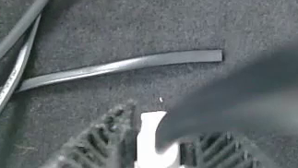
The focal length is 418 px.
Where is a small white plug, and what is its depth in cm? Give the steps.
Pixel: (158, 166)
Opposite edges: (137, 154), (179, 154)
Size in the image = 179 - 137 = 42 px
Physical size: about 1.2 cm
Distance from the camera = focal length * physical size / size in the image = 418 * 1.2 / 42 = 11.9 cm
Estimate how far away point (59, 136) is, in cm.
16.7
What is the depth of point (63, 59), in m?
0.17
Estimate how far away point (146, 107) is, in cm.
16.6
